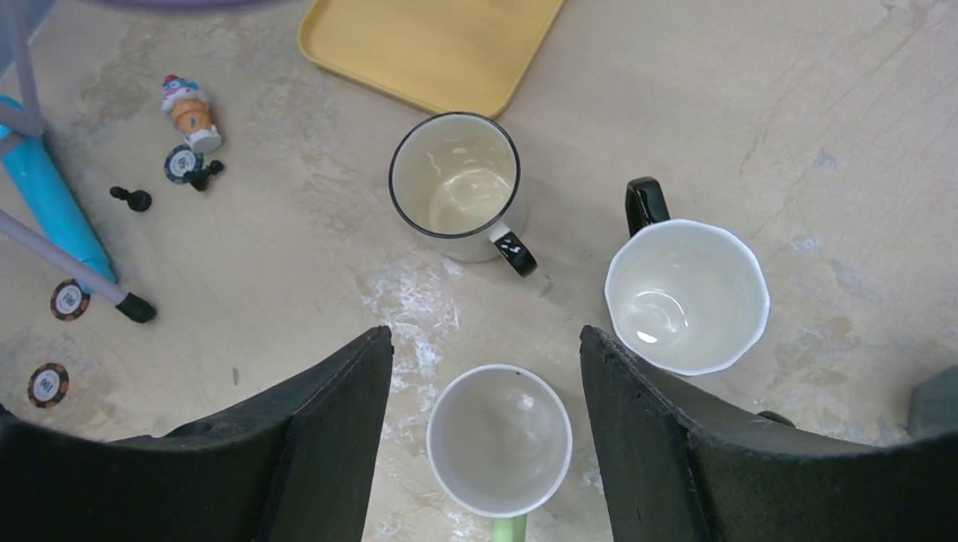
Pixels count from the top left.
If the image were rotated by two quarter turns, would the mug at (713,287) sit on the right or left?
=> left
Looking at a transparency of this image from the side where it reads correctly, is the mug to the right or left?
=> right
